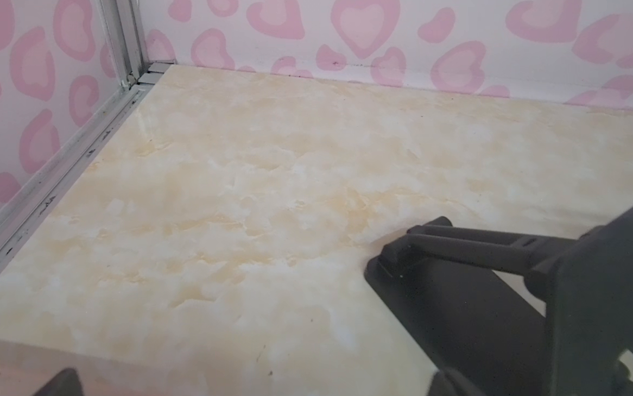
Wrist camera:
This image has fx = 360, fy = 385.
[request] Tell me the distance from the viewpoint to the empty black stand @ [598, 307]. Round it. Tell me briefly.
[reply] Around 16 cm.
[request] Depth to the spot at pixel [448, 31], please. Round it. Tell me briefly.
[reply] Estimated at 43 cm.
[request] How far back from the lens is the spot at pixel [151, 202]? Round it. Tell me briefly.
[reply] Roughly 27 cm.
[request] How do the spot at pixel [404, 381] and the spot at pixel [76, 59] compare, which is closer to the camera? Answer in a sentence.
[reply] The spot at pixel [404, 381] is nearer.
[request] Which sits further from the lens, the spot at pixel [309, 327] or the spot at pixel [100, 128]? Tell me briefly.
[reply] Farther: the spot at pixel [100, 128]
